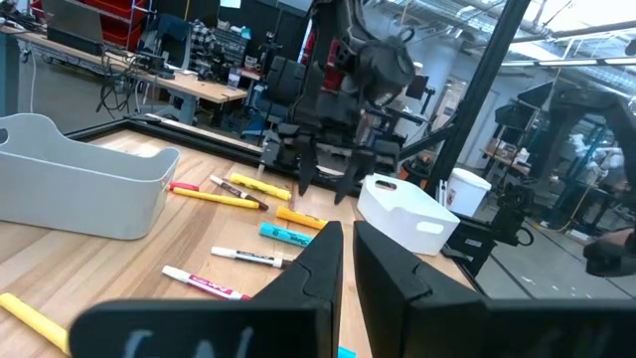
the pink marker @ 171,271 distance from fingertips (centimeters): 30.1
TCP approach distance the blue marker @ 272,232 (centimeters): 33.5
required lateral move for the blue marker @ 272,232: left
